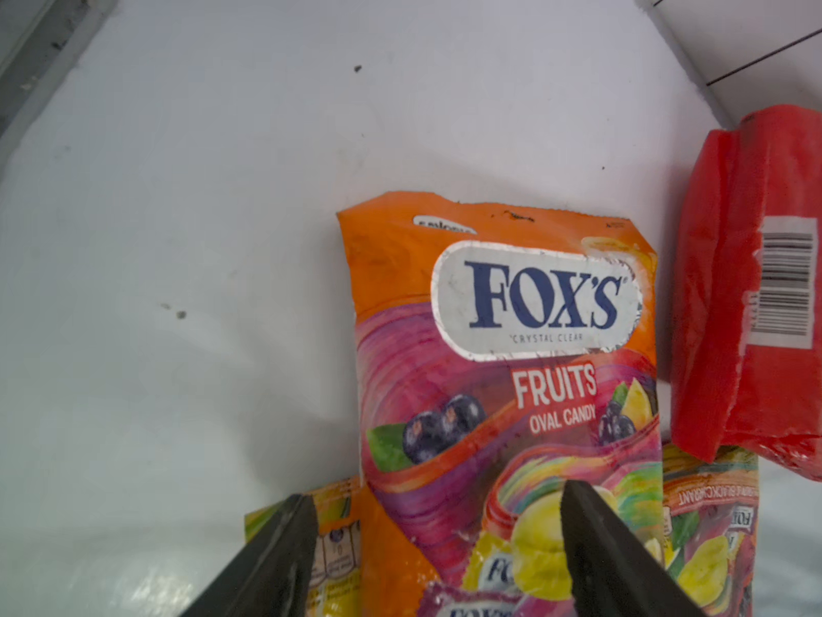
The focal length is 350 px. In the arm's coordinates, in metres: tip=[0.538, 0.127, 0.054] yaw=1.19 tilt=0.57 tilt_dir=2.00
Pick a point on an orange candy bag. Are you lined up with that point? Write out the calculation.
Orange candy bag: at (506, 301)
Spot straight below the gripper: (416, 505)
Gap right in the picture ~ 0.037 m
Gap up in the picture ~ 0.051 m
Picture right, in the arm's axes = (cos(yaw), sin(yaw)) = (cos(1.19), sin(1.19)) = (0.372, 0.928)
Picture up, in the arm's axes = (-sin(yaw), cos(yaw)) = (-0.928, 0.372)
Move = gap right * picture right + gap up * picture up = 0.037 * (0.372, 0.928) + 0.051 * (-0.928, 0.372) = (-0.034, 0.053) m
Goal = tip + move = (0.538, 0.127) + (-0.034, 0.053) = (0.504, 0.180) m
Length of the move = sqrt((-0.034)**2 + 0.053**2) = 0.063 m
Lined up (within 0.02 m)? 0.063 >= 0.02, so no
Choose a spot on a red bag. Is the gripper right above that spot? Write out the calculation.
Red bag: at (783, 294)
Spot straight below the gripper: (416, 505)
Gap right in the picture ~ 0.147 m
Gap up in the picture ~ 0.053 m
Picture right, in the arm's axes = (cos(yaw), sin(yaw)) = (cos(1.19), sin(1.19)) = (0.372, 0.928)
Picture up, in the arm's axes = (-sin(yaw), cos(yaw)) = (-0.928, 0.372)
Move = gap right * picture right + gap up * picture up = 0.147 * (0.372, 0.928) + 0.053 * (-0.928, 0.372) = (0.005, 0.156) m
Goal = tip + move = (0.538, 0.127) + (0.005, 0.156) = (0.543, 0.283) m
Length of the move = sqrt(0.005**2 + 0.156**2) = 0.156 m
Lined up (within 0.02 m)? 0.156 >= 0.02, so no
